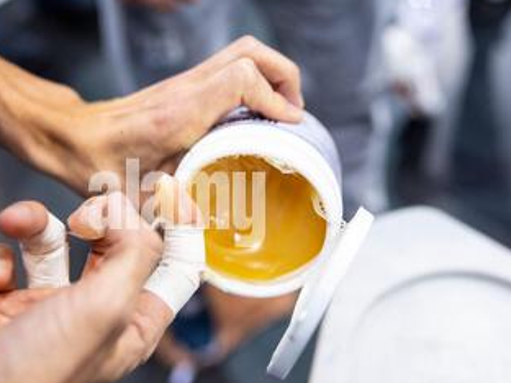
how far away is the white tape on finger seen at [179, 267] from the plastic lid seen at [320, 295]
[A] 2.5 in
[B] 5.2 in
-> [A]
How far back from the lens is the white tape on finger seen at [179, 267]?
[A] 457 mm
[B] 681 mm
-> [A]
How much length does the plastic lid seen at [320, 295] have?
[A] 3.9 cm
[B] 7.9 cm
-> [B]
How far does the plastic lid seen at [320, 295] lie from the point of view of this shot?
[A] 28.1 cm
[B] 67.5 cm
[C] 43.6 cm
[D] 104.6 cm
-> [C]
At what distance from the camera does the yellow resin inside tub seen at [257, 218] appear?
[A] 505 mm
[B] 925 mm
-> [A]
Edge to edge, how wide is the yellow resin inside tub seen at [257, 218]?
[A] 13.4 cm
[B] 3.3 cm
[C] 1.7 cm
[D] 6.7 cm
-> [D]
